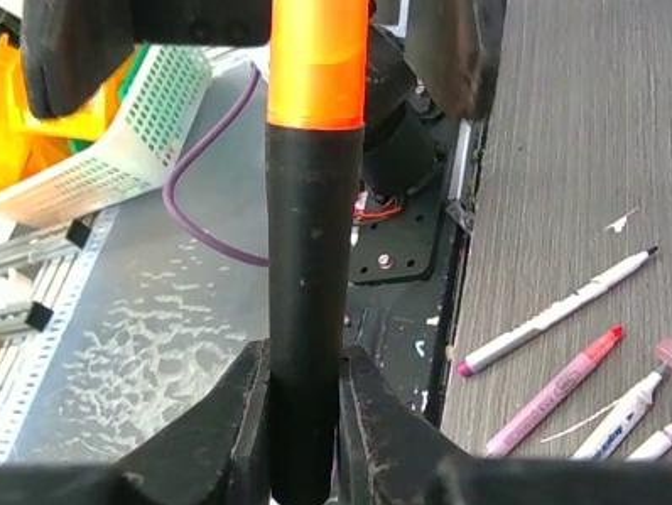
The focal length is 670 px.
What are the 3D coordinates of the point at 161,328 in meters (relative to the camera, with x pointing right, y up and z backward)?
(-0.165, -0.072, -0.618)

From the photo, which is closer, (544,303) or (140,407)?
(544,303)

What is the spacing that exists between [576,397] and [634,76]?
0.240 meters

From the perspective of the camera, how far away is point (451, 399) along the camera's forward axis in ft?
1.346

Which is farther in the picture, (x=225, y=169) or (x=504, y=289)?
(x=225, y=169)

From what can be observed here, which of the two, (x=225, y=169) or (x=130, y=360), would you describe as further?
(x=225, y=169)

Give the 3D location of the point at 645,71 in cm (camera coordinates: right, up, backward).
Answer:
(21.5, 12.5, -46.8)

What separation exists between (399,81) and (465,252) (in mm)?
132

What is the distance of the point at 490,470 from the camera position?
0.112 feet

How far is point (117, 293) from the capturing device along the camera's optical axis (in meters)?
0.699

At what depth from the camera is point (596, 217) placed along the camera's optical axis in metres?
0.425

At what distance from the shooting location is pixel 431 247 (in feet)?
1.565

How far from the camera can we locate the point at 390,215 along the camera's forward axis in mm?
516

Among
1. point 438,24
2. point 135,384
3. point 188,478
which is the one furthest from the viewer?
point 135,384

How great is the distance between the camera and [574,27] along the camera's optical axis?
1.750 feet

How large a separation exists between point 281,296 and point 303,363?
0.013m

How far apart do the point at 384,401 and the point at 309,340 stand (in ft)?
0.063

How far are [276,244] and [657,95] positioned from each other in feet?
1.376

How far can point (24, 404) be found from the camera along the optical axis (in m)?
0.685

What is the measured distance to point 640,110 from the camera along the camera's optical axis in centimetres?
45.2

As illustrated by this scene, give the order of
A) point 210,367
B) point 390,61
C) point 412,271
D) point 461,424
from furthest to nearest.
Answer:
point 210,367 > point 412,271 > point 390,61 > point 461,424

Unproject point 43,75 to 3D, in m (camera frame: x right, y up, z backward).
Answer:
(-0.046, 0.028, -0.104)

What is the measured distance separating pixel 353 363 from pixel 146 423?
1.570ft
